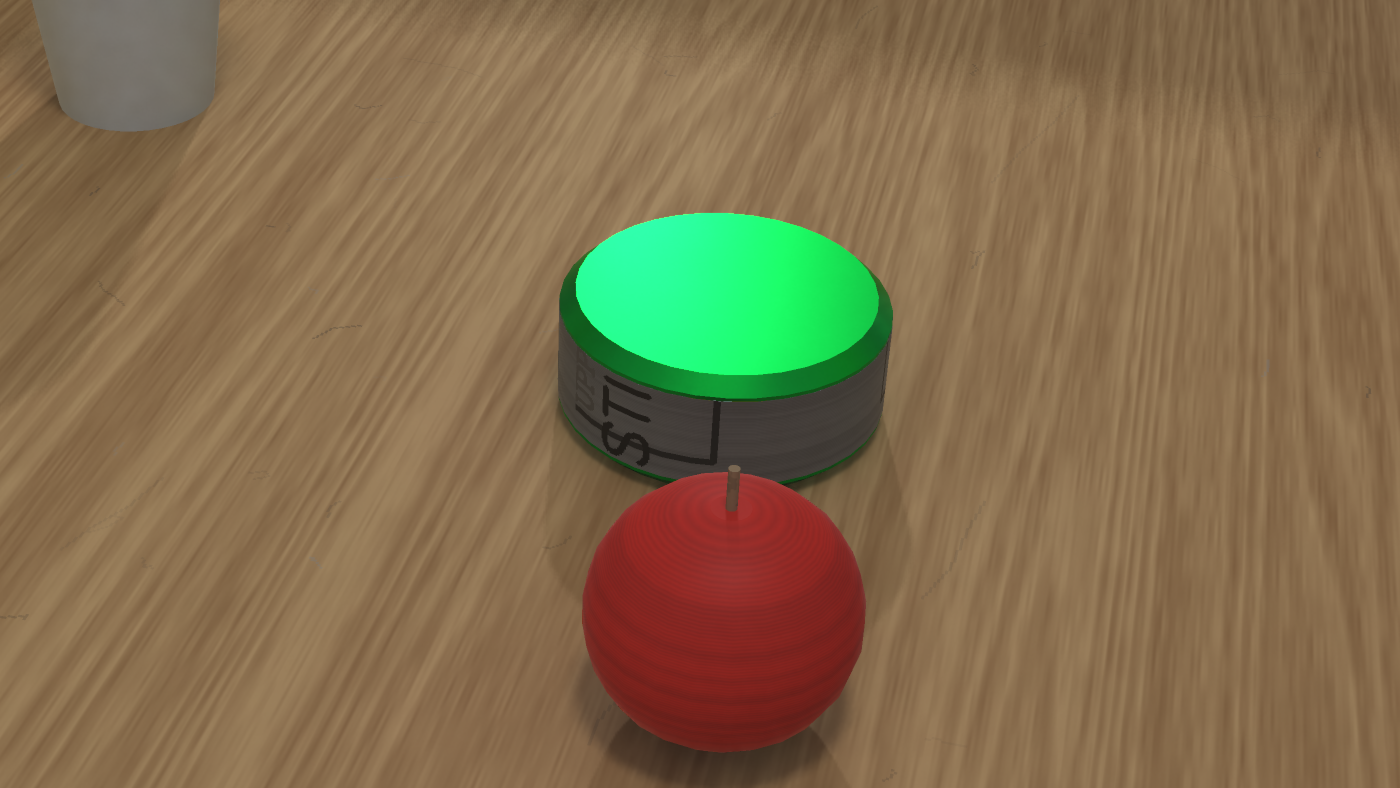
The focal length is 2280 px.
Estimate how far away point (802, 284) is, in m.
0.58
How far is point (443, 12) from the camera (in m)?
0.78
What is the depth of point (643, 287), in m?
0.58
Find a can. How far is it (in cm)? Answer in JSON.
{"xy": [723, 348], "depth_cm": 55.6}
